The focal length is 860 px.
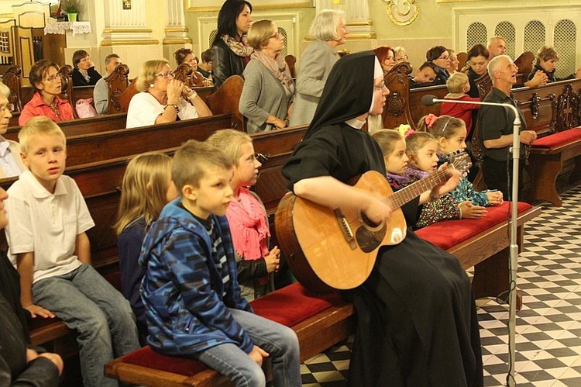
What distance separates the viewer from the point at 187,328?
3.04m

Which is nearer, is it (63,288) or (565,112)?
(63,288)

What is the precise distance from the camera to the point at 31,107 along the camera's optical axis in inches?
288

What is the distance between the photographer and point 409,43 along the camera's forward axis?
611 inches

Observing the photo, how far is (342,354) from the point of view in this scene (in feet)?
15.8

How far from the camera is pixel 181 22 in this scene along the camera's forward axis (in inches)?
661

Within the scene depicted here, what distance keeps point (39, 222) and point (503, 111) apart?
15.5 ft

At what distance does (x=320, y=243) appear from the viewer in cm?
359

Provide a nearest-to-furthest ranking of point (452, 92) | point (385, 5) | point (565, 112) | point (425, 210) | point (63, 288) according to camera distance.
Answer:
point (63, 288)
point (425, 210)
point (452, 92)
point (565, 112)
point (385, 5)

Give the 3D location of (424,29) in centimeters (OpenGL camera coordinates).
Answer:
(243, 295, -1548)

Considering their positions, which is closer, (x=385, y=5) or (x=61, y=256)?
(x=61, y=256)

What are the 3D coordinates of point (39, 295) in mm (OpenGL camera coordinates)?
(-1041, -422, -3559)

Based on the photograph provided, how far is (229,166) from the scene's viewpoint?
3.14 meters

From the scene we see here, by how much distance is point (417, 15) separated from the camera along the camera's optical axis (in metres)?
15.5

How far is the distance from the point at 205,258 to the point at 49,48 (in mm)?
14440

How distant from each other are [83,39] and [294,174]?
37.1ft

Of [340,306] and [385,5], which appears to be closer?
[340,306]

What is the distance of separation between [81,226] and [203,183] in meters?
0.94

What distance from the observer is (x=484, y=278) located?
5723 millimetres

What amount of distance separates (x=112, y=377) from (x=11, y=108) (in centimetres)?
517

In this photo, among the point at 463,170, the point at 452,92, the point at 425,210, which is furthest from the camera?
the point at 452,92

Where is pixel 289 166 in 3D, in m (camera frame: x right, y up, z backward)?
(0.00, 0.12, -3.69)

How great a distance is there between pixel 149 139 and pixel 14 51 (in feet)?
40.4
